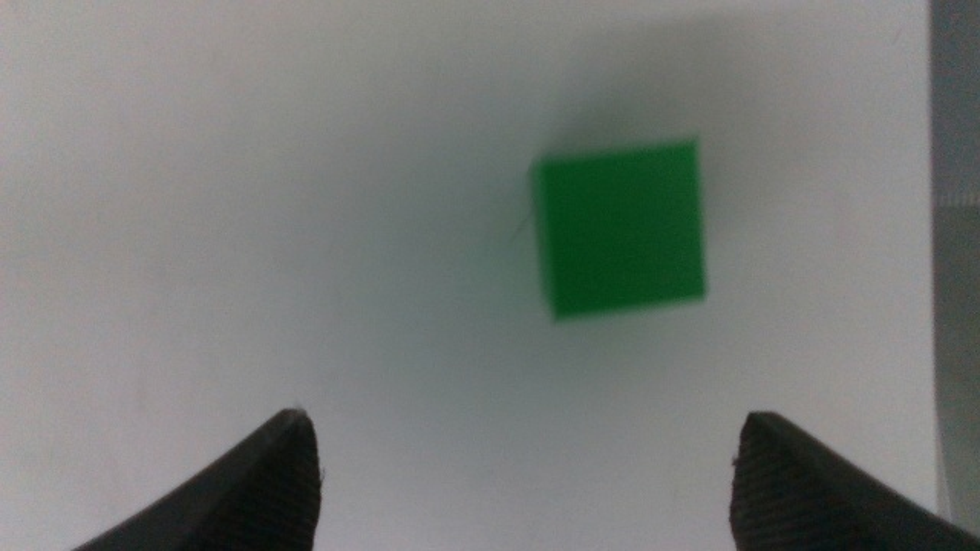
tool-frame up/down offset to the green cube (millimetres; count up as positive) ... 13
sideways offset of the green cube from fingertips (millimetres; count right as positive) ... 34
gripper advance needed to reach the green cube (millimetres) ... 104
